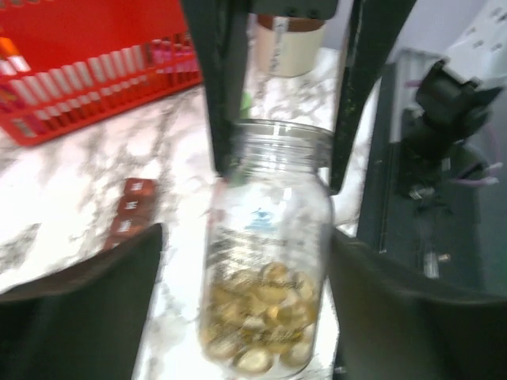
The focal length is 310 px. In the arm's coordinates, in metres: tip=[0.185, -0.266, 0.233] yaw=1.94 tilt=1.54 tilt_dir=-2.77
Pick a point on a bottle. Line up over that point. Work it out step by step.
Bottle: pixel (270, 226)
Going straight down, the gripper lands at: (242, 232)
Offset right in the image ≈ 0.010 m
Offset up in the image ≈ -0.018 m
Image right, in the arm's axes = (cos(yaw), sin(yaw)) = (cos(1.94), sin(1.94)) = (-0.361, 0.933)
Image up, in the arm's axes = (-sin(yaw), cos(yaw)) = (-0.933, -0.361)
Move = offset right * image right + offset up * image up = 0.010 * (-0.361, 0.933) + (-0.018) * (-0.933, -0.361) = (0.013, 0.016) m
Target = tip + move = (0.185, -0.266) + (0.013, 0.016) = (0.198, -0.250) m
Distance to move = sqrt(0.013^2 + 0.016^2) = 0.021 m
Lined up already (within 0.02 m)? 0.021 >= 0.02, so no
